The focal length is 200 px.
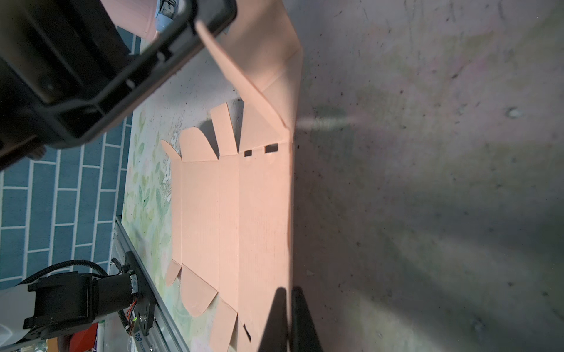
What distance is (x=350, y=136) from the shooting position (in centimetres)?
13.3

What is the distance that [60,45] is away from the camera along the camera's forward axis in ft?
0.226

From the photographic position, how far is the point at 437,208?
0.332 ft

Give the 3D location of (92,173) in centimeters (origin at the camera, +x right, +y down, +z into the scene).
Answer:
(-55.2, -2.9, 56.4)

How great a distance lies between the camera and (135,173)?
502 mm

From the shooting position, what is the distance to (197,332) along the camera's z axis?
0.833 feet

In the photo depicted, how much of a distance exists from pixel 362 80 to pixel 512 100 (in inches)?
2.80

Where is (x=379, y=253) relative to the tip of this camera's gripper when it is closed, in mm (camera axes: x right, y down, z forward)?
(56, -12, 23)

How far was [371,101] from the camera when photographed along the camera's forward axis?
125mm

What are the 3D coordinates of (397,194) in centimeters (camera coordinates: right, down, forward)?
(6.3, 0.6, 11.3)

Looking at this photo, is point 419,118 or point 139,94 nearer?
point 139,94

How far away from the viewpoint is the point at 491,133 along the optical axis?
0.090 m

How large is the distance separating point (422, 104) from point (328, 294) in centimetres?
12.3

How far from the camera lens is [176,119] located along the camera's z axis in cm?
33.7

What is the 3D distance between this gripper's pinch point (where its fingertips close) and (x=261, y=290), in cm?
5.2

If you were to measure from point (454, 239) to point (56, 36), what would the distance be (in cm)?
17.7

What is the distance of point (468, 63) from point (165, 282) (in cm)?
43.0

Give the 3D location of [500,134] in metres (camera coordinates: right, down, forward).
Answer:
(0.094, -0.021, 0.088)

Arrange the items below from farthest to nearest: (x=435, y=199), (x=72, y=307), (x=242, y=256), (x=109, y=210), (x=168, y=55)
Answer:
(x=109, y=210) → (x=72, y=307) → (x=242, y=256) → (x=435, y=199) → (x=168, y=55)

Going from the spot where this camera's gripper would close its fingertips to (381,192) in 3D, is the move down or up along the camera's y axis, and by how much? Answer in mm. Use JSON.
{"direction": "up", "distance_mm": 46}

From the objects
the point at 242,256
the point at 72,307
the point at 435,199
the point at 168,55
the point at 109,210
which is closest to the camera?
the point at 168,55

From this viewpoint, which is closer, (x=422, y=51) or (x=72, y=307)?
(x=422, y=51)

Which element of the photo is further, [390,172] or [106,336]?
[106,336]

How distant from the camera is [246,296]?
0.166 m

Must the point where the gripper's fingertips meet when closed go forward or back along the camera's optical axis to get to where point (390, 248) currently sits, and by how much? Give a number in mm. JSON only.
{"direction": "forward", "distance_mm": 20}

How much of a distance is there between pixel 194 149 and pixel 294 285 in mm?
202

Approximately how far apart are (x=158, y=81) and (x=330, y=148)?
0.105 meters
